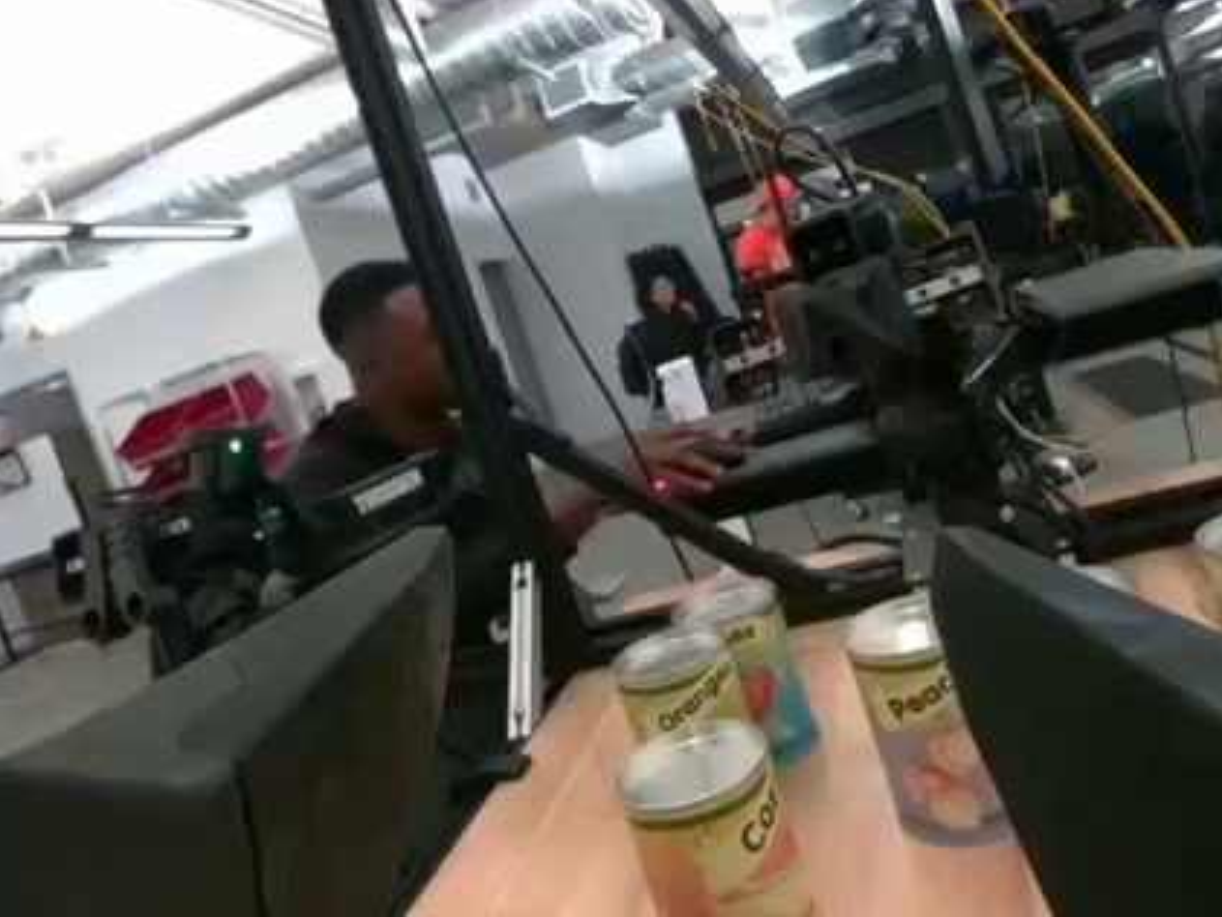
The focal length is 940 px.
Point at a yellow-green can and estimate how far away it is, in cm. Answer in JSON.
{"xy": [677, 674], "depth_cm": 49.5}
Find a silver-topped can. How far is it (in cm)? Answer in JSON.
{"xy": [735, 607], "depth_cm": 56.3}
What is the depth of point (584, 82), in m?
4.876
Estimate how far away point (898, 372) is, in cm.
68.3
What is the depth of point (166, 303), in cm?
493.6
